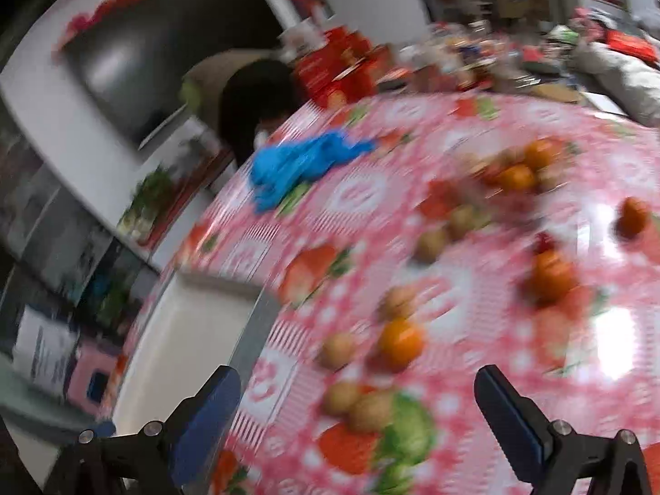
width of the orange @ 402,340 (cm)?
3.5 cm

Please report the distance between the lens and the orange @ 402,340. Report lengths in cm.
19.2 cm

